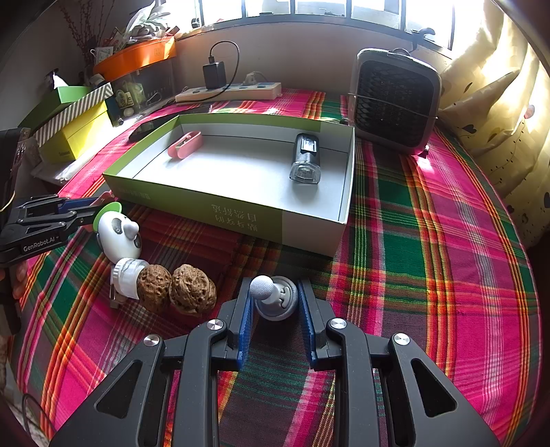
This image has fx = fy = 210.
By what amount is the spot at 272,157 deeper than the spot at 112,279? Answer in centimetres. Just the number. 10.8
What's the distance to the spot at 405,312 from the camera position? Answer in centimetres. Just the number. 11.2
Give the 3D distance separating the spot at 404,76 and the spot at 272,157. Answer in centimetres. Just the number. 19.0
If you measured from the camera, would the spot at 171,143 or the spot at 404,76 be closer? spot at 404,76
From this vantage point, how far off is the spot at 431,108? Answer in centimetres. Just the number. 16.5
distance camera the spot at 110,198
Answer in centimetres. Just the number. 18.6
